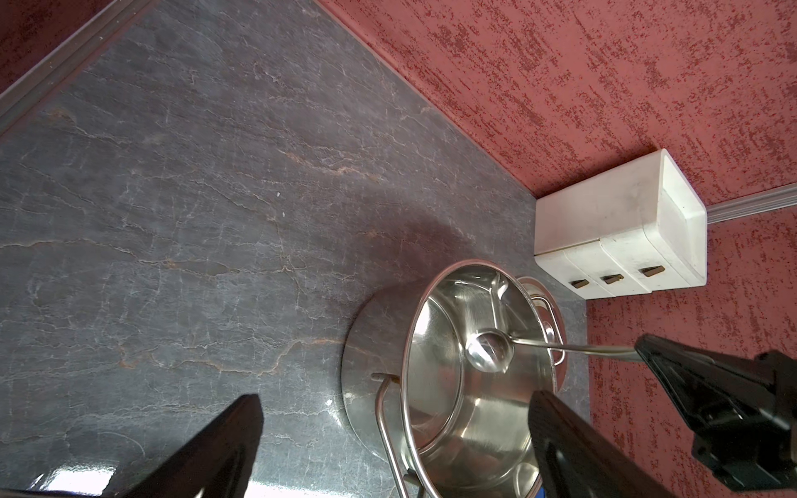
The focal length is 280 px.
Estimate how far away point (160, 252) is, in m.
0.316
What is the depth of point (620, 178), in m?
0.628
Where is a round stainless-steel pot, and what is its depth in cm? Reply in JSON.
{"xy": [444, 426], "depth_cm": 46.2}
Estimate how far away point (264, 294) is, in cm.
36.4
